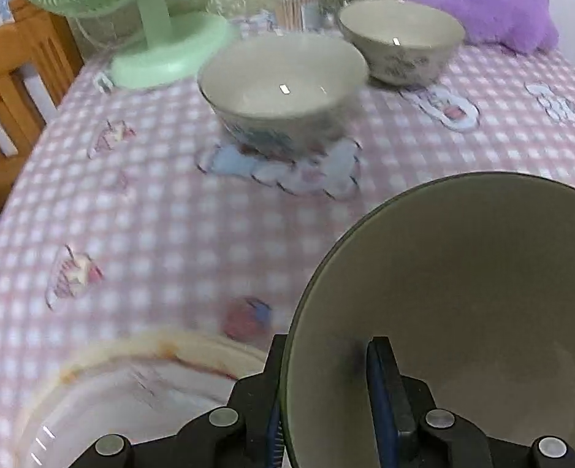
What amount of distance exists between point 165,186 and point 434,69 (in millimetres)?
256

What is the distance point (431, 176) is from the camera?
11.02 inches

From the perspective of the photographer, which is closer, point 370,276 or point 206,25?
point 370,276

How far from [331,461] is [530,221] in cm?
9.4

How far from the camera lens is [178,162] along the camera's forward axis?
311 mm

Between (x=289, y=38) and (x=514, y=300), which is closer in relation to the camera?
(x=514, y=300)

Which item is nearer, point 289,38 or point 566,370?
point 566,370

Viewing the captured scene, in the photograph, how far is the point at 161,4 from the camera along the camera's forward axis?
370mm

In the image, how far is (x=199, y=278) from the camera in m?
0.246

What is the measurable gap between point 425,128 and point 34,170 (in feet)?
1.299

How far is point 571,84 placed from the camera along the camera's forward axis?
1.174 feet

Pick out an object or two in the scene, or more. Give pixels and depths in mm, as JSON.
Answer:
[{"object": "pink checked table", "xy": [178, 225], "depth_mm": 273}, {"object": "white plate", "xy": [122, 421], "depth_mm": 161}, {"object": "purple plush", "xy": [490, 1], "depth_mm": 356}, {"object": "cotton-swab tub", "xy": [294, 1], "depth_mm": 375}, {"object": "large grey-green bowl", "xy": [484, 299], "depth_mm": 115}]

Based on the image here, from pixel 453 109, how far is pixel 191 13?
15.05 inches

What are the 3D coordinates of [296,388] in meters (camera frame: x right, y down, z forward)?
(0.002, 0.036, 0.082)

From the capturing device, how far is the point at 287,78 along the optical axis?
303 millimetres

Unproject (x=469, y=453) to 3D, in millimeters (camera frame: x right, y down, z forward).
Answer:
(34, 43, 58)

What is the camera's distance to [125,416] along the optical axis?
161 millimetres

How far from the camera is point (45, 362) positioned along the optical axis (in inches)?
8.59
